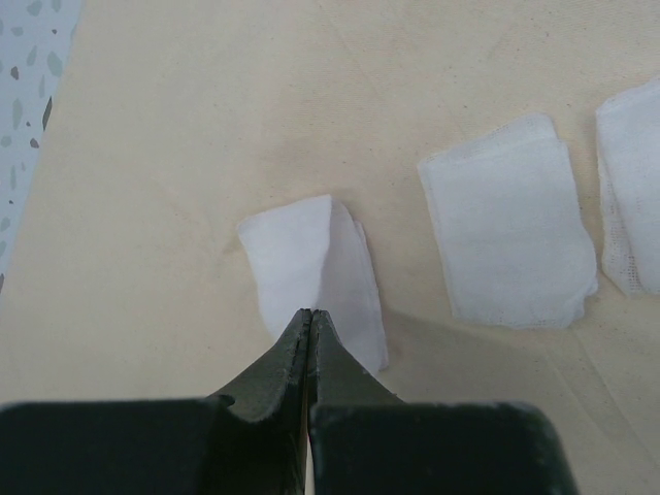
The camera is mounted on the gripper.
Query: Which of the two, the spot at <345, 374> or the spot at <463, 257>, is further from the camera?
Result: the spot at <463, 257>
Query: Which of the spot at <275, 330> and the spot at <4, 358> is at the front, depth-wise?
Result: the spot at <275, 330>
Query: Compute the depth of the spot at <63, 24> in camera coordinates.
Result: approx. 26.3 centimetres
Query: please estimate depth for the spot at <572, 66>
Result: approx. 13.7 centimetres
Query: distance from camera to the spot at <47, 157>?
Result: approx. 27.0 centimetres
Query: Roughly how far is the spot at <47, 157> from the spot at <463, 257> in the actual scene?
Result: approx. 27.9 centimetres
